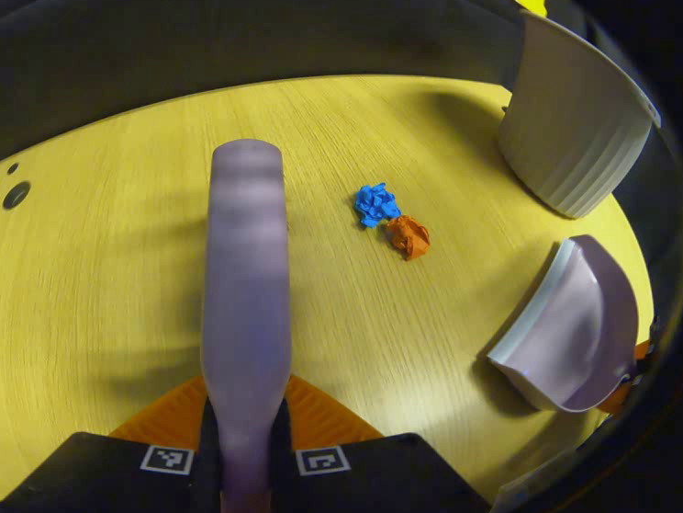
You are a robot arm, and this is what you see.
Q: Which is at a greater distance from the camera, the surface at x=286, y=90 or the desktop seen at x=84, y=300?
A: the surface at x=286, y=90
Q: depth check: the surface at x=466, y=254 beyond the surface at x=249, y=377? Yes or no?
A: yes
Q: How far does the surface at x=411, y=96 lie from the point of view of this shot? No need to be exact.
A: around 0.40 meters
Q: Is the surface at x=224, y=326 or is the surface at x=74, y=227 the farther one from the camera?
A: the surface at x=74, y=227
